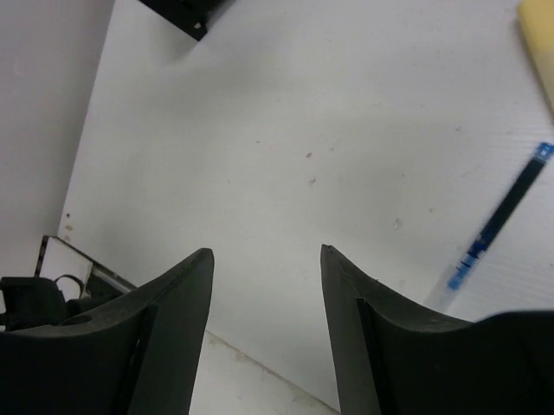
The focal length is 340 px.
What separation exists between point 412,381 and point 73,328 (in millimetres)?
63

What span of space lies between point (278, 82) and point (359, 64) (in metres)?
0.094

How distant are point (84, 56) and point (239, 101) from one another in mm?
488

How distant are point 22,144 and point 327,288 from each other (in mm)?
713

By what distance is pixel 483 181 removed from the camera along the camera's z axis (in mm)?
238

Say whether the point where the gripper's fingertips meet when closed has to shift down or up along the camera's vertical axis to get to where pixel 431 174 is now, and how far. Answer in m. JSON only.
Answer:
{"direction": "up", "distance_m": 0.047}

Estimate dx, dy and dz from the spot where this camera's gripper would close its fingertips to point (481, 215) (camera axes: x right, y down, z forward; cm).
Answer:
(14.6, -1.5, 8.6)

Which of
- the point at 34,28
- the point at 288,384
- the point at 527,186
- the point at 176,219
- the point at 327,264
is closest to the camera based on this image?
the point at 327,264

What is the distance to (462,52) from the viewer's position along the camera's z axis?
25.9 centimetres

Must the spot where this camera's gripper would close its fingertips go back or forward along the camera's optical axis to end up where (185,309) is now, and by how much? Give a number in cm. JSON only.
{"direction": "back", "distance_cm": 4.1}

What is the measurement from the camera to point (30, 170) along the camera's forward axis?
25.28 inches

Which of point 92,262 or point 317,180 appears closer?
point 317,180

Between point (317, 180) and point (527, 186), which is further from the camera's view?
point (317, 180)

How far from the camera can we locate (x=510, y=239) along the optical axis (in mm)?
224

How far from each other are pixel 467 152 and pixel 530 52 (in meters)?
0.077

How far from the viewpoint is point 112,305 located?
8.7cm

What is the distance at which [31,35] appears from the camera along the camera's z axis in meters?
0.615

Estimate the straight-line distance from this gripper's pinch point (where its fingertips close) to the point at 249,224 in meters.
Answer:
0.214

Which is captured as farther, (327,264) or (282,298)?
(282,298)

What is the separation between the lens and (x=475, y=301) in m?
0.230

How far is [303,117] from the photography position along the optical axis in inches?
13.41

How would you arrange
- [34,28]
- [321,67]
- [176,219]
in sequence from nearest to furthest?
[321,67] → [176,219] → [34,28]

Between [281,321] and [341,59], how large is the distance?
0.834 feet

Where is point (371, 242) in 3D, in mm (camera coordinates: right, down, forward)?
(76, 27, 280)

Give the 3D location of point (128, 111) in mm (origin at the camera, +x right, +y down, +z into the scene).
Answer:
(-246, -161, 556)

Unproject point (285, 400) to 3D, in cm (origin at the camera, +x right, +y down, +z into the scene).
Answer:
(0.6, 17.1, 30.4)

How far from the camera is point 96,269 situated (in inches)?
21.38
